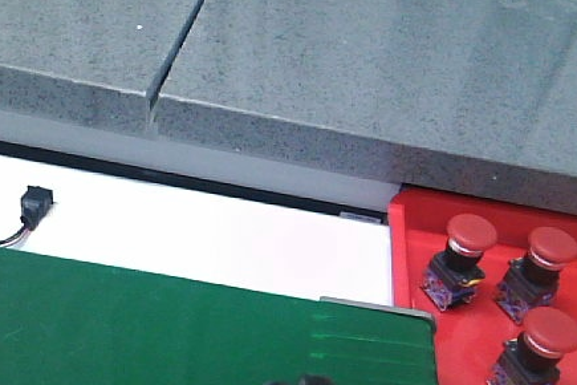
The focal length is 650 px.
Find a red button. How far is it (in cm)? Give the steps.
Pixel: (472, 234)
Endpoints: (460, 214), (483, 251)
Span in pixels = sqrt((483 - 460)^2 + (251 - 214)^2) = 44 px
Physical span ≈ 3.5 cm
Distance from the camera = focal length * physical span / span in pixels = 650 * 3.5 / 44 = 51.7 cm
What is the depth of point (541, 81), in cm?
65.9
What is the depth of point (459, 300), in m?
0.527
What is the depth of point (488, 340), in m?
0.517
